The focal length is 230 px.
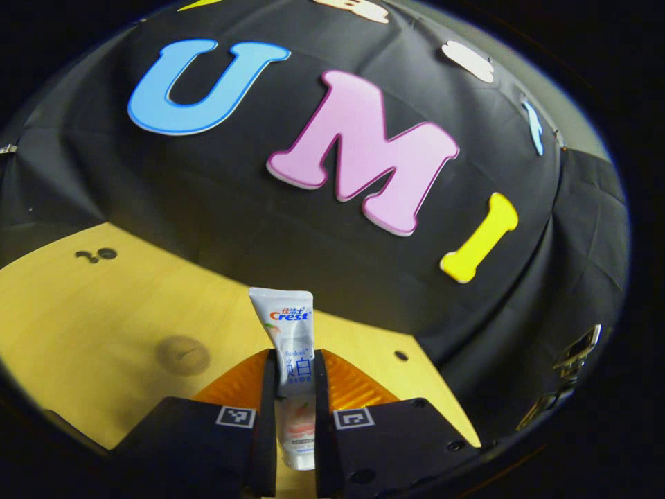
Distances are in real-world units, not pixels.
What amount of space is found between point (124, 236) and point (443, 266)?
91.2cm

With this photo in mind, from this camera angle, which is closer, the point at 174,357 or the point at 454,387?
the point at 174,357

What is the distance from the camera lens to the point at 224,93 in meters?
0.28

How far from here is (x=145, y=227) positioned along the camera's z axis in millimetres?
429

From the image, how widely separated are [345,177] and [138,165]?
1.522ft

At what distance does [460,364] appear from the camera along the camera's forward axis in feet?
2.20

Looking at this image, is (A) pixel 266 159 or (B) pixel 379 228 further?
(B) pixel 379 228

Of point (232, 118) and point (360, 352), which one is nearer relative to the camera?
point (232, 118)

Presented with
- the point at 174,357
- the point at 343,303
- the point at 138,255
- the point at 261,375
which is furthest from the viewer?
the point at 343,303

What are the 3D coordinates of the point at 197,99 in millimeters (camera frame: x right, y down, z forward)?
(-241, -337, 271)

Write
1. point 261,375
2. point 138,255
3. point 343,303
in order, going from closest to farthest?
1. point 261,375
2. point 138,255
3. point 343,303

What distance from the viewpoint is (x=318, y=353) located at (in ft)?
0.40

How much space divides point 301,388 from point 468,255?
2.047 feet

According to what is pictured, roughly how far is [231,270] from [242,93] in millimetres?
485

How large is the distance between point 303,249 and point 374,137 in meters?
0.32

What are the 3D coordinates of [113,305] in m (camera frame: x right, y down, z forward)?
(-0.382, 0.114, 0.236)

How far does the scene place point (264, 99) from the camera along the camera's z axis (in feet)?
1.03

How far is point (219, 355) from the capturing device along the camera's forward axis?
1.000 ft

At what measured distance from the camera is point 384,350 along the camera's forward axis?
23.50 inches

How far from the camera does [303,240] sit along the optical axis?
48.6cm

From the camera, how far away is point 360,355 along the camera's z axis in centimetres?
51.9

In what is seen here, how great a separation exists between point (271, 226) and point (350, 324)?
0.42 meters

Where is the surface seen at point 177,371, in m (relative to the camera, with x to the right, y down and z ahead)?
(-0.222, 0.210, 0.222)
